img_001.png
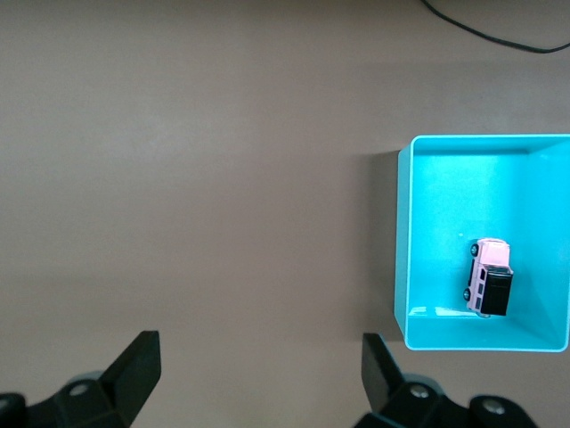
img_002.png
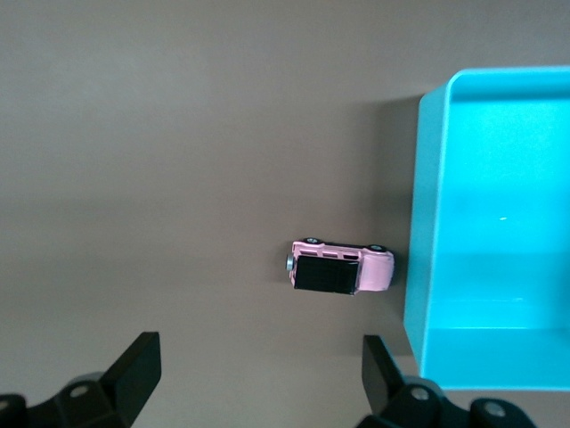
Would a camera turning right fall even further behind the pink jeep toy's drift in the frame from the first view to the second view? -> yes
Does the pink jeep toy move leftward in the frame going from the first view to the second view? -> yes
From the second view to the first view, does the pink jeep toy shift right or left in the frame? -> right
